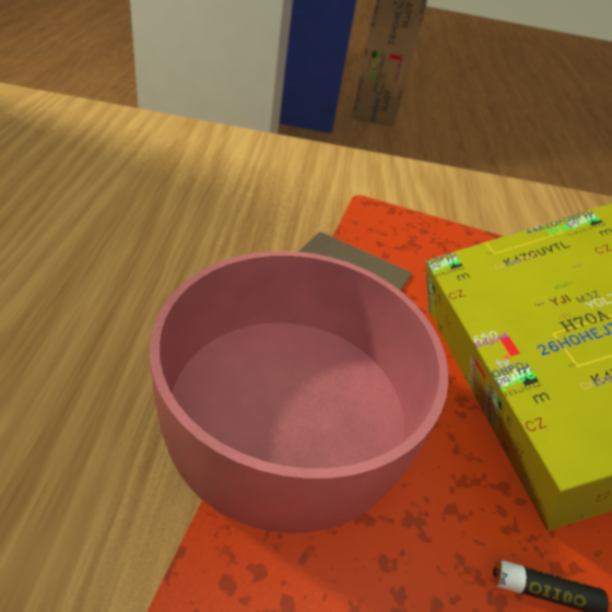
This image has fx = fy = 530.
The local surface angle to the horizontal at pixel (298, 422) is 0°.
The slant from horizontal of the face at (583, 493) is 90°.
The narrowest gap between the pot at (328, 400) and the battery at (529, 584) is 0.051 meters.
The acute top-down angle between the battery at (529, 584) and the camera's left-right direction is 13°.
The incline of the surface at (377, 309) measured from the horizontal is 89°.
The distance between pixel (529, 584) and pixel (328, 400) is 0.118 meters.
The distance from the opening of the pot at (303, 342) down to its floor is 0.048 meters.
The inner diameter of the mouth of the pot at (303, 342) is 0.124 meters.
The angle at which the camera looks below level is 43°.
